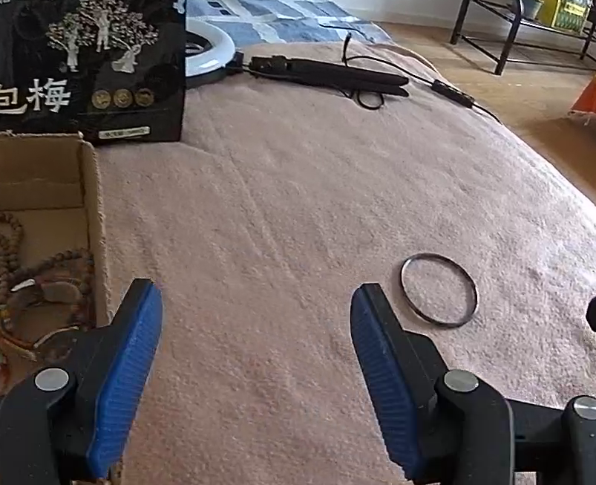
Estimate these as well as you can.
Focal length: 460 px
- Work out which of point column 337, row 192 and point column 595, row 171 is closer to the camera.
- point column 337, row 192
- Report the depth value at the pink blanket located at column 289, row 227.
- 367 millimetres
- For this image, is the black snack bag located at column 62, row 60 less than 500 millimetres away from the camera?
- yes
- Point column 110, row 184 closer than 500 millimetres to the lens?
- yes
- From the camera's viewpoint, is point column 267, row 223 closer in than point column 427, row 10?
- yes
